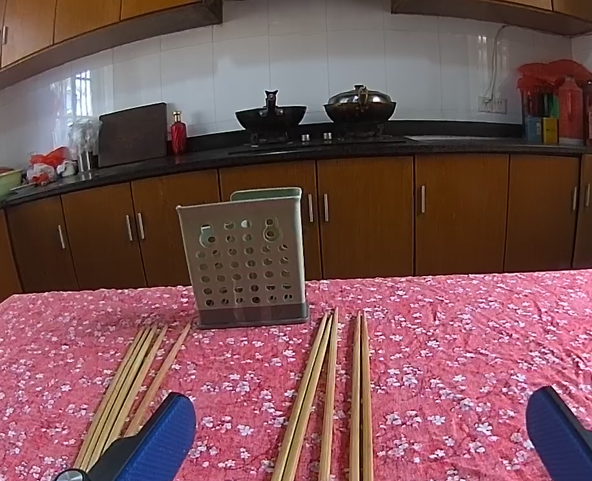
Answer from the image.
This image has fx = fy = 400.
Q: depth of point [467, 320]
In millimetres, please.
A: 407 mm
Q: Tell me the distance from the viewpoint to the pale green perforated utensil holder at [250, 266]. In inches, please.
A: 16.6 in
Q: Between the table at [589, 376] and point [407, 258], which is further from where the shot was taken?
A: point [407, 258]
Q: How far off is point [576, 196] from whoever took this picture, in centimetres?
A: 144.2 cm
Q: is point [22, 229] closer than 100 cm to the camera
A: no
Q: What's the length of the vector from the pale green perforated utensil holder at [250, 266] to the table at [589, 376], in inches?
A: 13.9 in
